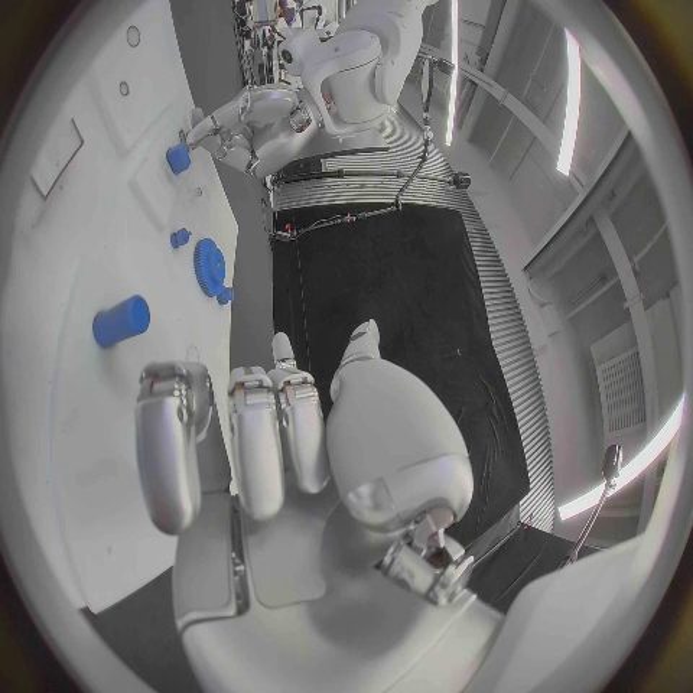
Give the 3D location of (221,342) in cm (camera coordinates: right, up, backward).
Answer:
(-16.8, 0.4, -24.7)

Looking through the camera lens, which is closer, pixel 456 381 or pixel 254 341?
pixel 254 341

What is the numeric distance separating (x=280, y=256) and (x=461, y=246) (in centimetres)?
119.7

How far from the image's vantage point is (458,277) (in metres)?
1.098

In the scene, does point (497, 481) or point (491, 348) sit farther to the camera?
point (491, 348)

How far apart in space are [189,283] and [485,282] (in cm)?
164.9

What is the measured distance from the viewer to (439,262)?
1.095m

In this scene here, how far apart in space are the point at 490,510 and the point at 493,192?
8.312 feet

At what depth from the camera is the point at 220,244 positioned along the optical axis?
0.834 ft

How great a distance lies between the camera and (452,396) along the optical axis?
94.4 cm

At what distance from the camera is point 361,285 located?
1005 mm

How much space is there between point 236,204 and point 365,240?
852mm

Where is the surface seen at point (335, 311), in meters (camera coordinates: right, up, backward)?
(-0.023, 0.143, -0.967)

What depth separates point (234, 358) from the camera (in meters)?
0.293

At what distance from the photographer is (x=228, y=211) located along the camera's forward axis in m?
0.286

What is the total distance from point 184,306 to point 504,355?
1.615 m

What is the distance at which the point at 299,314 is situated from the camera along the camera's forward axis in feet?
3.100

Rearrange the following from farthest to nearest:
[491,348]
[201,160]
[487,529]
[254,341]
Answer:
[491,348]
[487,529]
[254,341]
[201,160]

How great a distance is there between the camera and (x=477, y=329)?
1056 millimetres

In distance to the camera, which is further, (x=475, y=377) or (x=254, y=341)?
(x=475, y=377)

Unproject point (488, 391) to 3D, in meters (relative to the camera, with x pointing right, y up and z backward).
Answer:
(0.902, -0.220, -0.971)

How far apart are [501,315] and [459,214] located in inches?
27.19

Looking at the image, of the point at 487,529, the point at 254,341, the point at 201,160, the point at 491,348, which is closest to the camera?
the point at 201,160
